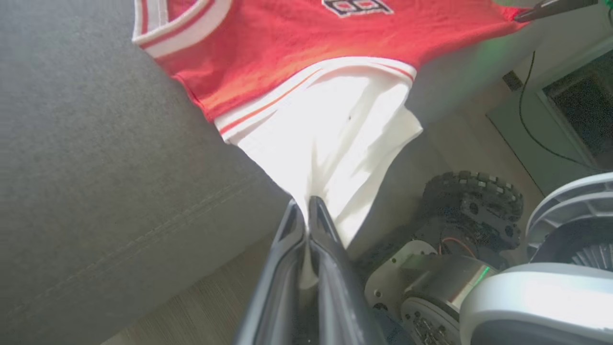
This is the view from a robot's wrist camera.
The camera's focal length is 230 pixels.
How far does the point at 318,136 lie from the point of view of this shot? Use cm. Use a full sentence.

The camera sees the point at 318,136 at a depth of 13.2 centimetres.

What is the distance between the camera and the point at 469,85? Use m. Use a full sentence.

The camera sees the point at 469,85 at a depth of 0.333 metres.

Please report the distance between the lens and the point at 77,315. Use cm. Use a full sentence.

The z-distance from the camera to the point at 77,315 is 13.9 centimetres.

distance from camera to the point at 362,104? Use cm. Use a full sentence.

The depth of the point at 362,104 is 15.0 centimetres.

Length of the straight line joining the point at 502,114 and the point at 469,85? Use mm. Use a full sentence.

The point at 502,114 and the point at 469,85 are 555 millimetres apart.

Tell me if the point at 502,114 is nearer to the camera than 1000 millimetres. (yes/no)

Yes.

